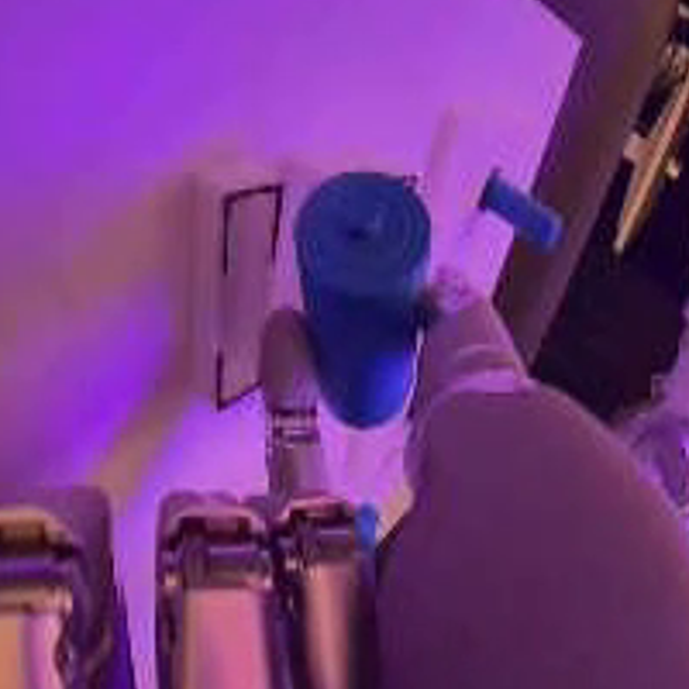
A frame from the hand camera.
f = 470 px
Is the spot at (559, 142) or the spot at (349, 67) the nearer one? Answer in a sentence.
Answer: It's the spot at (349, 67).
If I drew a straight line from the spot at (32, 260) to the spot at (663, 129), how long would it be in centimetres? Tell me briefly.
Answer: Close to 181.4 centimeters.
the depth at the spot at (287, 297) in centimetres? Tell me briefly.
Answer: About 14.0 centimeters from the camera.
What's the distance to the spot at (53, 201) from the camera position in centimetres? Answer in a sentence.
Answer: I'd say 8.6 centimeters.
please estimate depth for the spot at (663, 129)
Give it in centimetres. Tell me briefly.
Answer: Maybe 134.1 centimeters.
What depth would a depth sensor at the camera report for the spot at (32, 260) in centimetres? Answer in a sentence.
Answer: The camera is 8.6 centimeters from the spot at (32, 260).
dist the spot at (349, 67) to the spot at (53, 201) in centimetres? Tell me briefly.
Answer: About 8.9 centimeters, straight-line.
